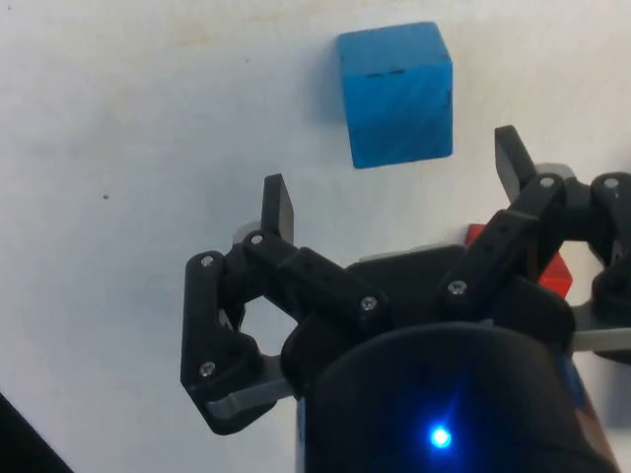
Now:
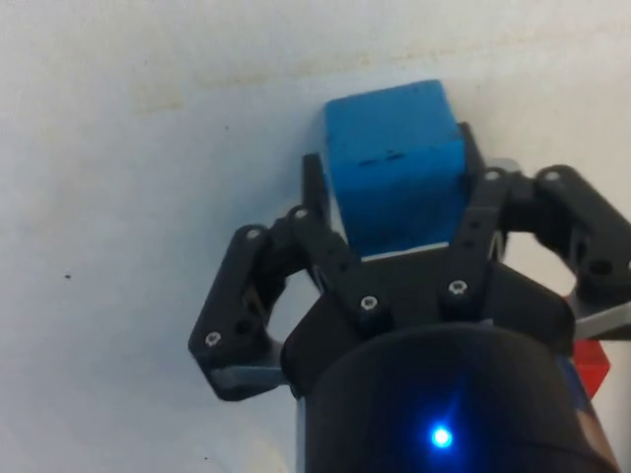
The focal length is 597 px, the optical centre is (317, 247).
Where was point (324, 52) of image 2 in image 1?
out of view
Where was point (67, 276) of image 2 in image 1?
[104, 196]
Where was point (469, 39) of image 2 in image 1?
out of view
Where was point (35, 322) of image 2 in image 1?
[72, 241]
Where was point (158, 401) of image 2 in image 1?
[176, 323]
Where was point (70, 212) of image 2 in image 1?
[110, 135]
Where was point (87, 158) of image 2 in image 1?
[127, 85]
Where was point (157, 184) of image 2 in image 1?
[185, 111]
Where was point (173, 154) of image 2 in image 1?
[200, 83]
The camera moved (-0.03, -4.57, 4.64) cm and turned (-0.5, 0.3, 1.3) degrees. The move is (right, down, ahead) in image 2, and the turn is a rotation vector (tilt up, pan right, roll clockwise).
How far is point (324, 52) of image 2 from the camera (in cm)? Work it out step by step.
Same point in image 1: out of view, so can't triangulate
Depth by eye: about 24.2 cm
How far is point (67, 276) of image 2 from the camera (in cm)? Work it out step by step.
Same point in image 1: (104, 196)
Lens distortion: small
With the camera's turn undone = (104, 196) rotated by (0.5, -0.3, -1.3) degrees = (99, 196)
Parallax in y = 196 - 276 = -80 px
Pixels from centre = 196 - 247 = -51 px
Depth = (focal length * move down - pixels from centre * move ahead) / parallax = (597 * (-4.57) - (-51) * 4.64) / (-80) = (-2728.29 - (-236.64)) / (-80) = -2491.65 / (-80) = 31.1 cm
